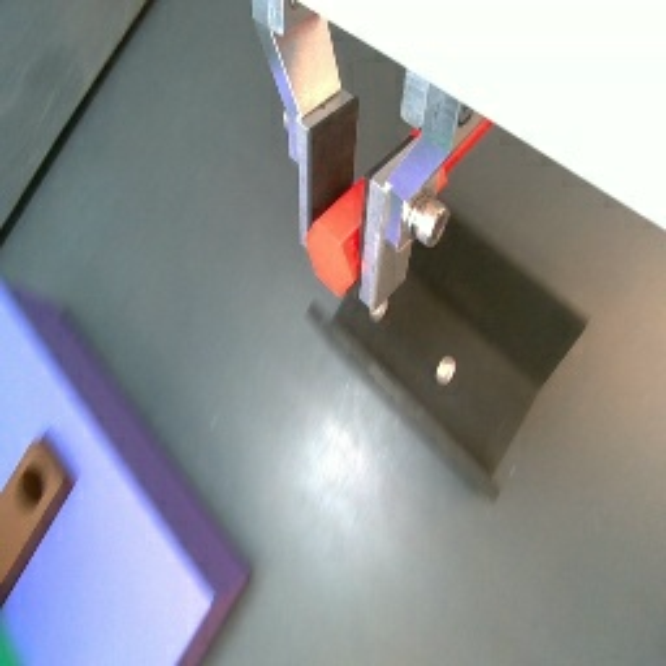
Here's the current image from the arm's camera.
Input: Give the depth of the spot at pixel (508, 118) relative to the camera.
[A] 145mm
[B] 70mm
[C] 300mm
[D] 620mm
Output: B
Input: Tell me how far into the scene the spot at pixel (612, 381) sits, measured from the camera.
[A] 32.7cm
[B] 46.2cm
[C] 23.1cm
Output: C
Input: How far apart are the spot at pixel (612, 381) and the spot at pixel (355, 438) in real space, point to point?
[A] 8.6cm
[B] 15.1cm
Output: B
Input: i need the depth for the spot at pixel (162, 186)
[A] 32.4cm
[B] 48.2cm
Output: A
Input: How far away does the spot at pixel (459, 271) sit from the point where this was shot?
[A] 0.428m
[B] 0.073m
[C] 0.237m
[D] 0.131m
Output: C
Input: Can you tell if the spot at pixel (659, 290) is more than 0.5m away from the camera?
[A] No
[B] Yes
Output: A
